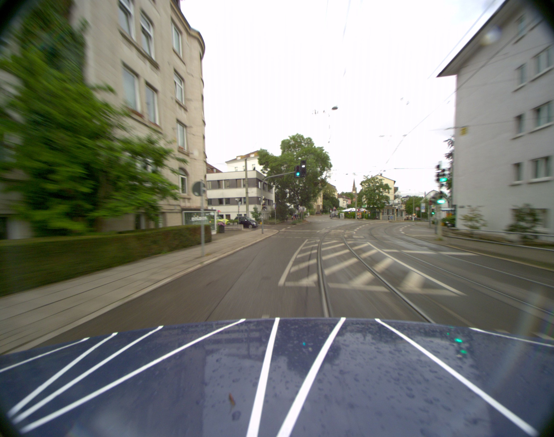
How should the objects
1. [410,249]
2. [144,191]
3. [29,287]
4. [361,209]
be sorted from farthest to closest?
[361,209]
[410,249]
[144,191]
[29,287]

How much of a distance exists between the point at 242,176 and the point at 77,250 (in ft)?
105

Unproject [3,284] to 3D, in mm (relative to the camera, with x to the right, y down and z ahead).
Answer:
(-5271, 1231, 3731)

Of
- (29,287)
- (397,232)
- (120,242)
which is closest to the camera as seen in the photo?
(29,287)

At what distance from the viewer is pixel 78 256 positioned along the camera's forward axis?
5030 millimetres

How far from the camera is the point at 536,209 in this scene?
10646mm

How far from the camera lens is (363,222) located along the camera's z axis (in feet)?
115

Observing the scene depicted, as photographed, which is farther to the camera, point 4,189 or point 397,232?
point 397,232

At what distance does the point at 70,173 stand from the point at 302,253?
8.15 m

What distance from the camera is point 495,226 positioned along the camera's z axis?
13.1 meters

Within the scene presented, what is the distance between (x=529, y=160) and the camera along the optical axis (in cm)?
1094

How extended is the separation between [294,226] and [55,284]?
23.6 m

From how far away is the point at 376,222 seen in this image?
116ft

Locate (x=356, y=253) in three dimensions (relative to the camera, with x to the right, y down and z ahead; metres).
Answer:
(3.36, 1.39, 8.33)

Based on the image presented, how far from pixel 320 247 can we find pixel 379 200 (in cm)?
6940

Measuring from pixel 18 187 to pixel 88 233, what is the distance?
2600 mm

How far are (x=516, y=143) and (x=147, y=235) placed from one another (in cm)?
2046

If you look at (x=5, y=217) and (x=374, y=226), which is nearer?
(x=5, y=217)

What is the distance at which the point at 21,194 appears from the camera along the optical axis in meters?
5.60

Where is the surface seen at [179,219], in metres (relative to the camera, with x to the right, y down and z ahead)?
(-6.59, -0.11, 13.02)

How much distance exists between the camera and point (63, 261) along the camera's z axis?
4.69m

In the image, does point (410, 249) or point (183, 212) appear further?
point (183, 212)

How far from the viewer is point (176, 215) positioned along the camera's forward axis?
12695 mm
